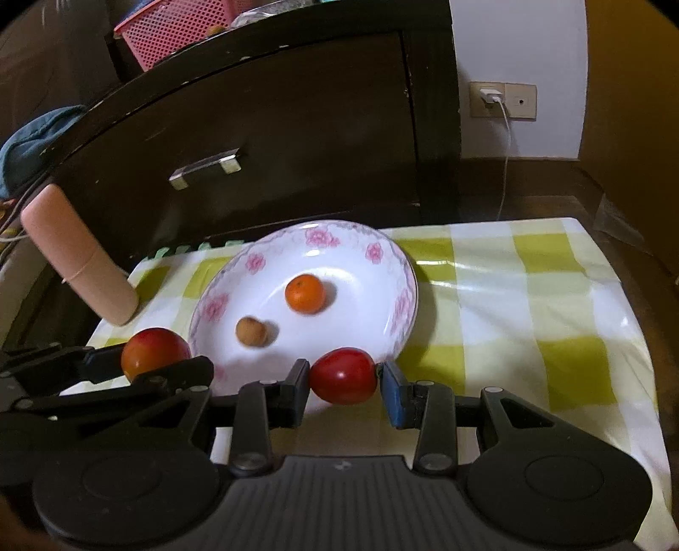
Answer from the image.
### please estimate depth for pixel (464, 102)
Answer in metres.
Roughly 0.564 metres.

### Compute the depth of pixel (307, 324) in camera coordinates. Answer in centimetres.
Roughly 25.0 centimetres from the viewpoint.

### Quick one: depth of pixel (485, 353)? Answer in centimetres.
Maybe 19.9 centimetres.

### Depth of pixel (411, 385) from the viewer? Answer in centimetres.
It's roughly 10.5 centimetres from the lens.

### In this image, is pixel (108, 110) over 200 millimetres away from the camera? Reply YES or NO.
YES

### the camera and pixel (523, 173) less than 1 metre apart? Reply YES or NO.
YES

